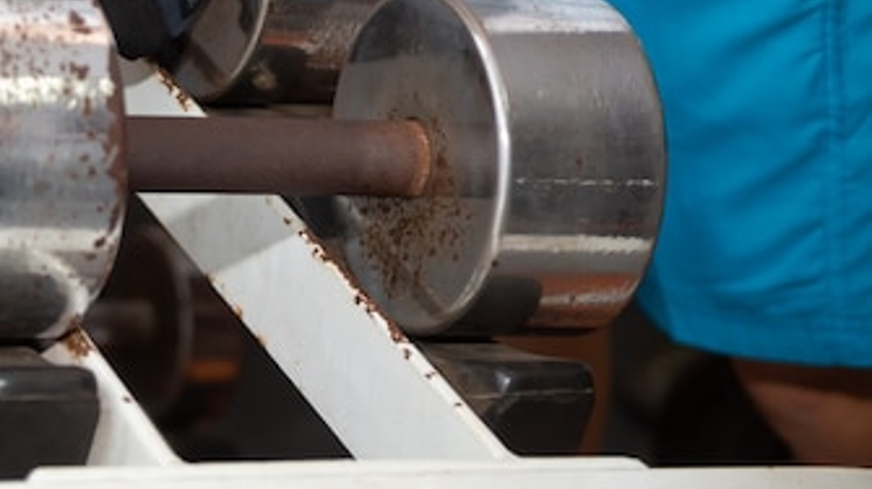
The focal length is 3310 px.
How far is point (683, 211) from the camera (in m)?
1.505
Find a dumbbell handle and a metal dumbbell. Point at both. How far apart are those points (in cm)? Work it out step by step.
Dumbbell handle: pixel (279, 154), depth ≈ 127.6 cm
Metal dumbbell: pixel (53, 154), depth ≈ 117.3 cm
Gap across the image ≈ 8.7 cm
Depth gap = 127.6 - 117.3 = 10.3 cm
Total distance = √(gap across the image² + depth gap²) = √(8.7² + 10.3²) = 13.5 cm
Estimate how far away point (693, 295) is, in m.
1.507
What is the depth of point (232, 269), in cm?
139.7
